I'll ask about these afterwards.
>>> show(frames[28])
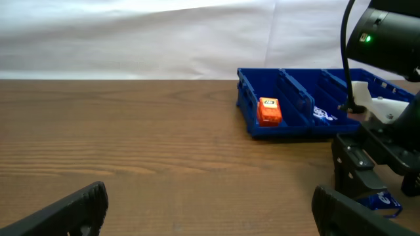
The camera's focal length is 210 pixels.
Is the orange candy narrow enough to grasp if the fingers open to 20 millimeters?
No
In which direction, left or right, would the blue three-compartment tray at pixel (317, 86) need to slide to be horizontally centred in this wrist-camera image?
Left
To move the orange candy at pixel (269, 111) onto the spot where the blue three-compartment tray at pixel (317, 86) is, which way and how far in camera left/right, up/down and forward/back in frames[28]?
Right 142 millimeters, up 62 millimeters, forward 102 millimeters
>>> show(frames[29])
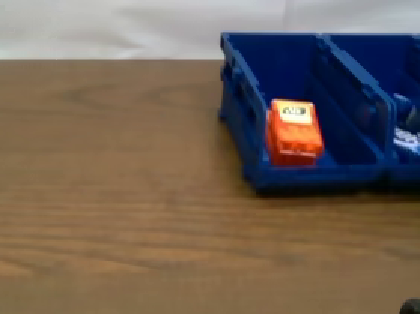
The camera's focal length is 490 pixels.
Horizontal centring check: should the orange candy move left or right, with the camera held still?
Left
